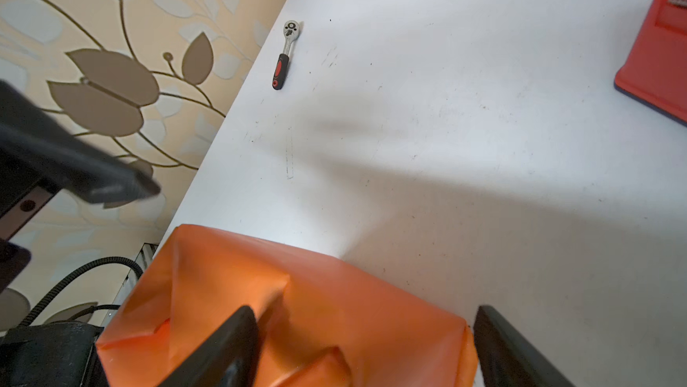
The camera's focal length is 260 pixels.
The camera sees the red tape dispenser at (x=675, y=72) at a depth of 129 millimeters.
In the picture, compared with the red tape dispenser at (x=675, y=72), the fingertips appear lower.
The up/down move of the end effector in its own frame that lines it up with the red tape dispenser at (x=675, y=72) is 70 millimeters up.
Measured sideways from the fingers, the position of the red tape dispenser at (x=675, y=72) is 154 millimeters to the right.
